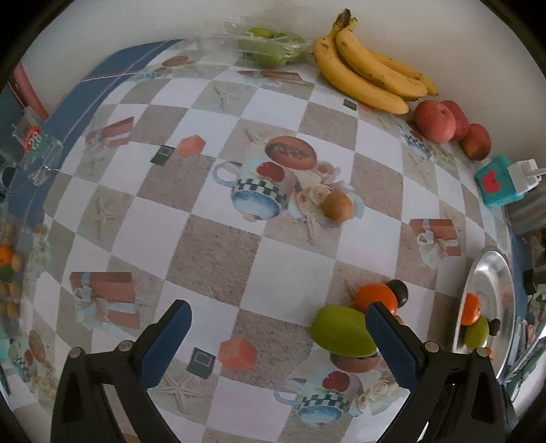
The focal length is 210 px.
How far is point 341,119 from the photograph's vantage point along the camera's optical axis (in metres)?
0.214

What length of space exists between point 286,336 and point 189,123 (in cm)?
23.3

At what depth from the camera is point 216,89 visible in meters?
0.207

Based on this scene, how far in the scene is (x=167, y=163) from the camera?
0.178 m

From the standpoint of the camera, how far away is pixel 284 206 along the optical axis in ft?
0.591

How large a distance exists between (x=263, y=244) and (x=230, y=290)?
0.045m

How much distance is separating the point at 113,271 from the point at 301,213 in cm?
18.0

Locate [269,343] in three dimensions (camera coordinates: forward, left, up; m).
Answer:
(0.150, 0.005, -0.081)

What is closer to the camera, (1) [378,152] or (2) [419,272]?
(2) [419,272]

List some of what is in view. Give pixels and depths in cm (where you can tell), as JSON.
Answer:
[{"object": "oval green mango", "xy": [341, 332], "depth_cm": 12.7}, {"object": "brown kiwi", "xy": [337, 205], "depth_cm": 16.4}, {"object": "small dark plum", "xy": [399, 291], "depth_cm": 15.2}, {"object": "round orange tangerine", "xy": [375, 298]}, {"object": "checked tablecloth", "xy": [212, 258], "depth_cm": 16.1}]

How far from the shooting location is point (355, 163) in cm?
20.0

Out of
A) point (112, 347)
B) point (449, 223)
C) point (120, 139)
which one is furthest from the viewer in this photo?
point (449, 223)

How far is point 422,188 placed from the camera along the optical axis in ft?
0.673

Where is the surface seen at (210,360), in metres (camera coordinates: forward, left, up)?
(0.141, 0.052, -0.095)

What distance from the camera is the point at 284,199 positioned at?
18.1 centimetres

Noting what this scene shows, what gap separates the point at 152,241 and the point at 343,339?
0.169m

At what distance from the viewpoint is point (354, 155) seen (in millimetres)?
202

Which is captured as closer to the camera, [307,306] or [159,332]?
[159,332]
